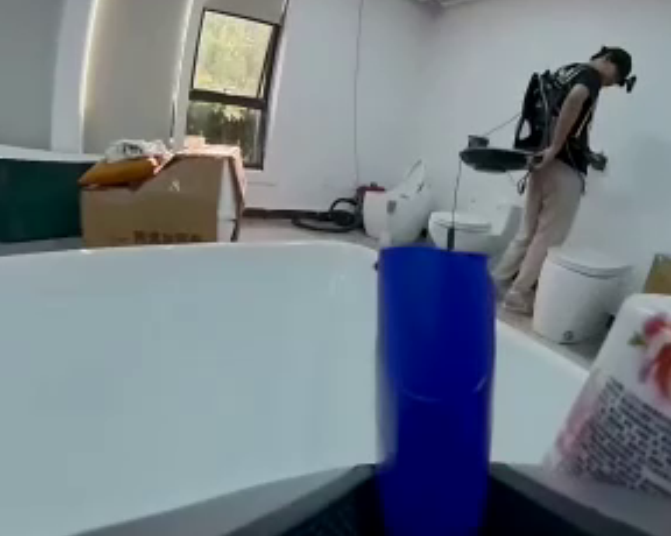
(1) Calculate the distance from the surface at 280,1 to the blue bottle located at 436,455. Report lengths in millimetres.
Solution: Close to 3873 millimetres.
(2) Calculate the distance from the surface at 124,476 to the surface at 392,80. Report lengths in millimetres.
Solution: Close to 3805 millimetres.
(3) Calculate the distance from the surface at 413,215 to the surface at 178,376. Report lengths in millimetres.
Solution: Close to 2796 millimetres.
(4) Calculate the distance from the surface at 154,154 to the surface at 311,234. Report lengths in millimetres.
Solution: Close to 1547 millimetres.
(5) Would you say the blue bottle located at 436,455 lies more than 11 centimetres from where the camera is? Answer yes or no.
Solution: no
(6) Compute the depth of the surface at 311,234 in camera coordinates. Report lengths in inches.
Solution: Somewhere near 123.7 inches.
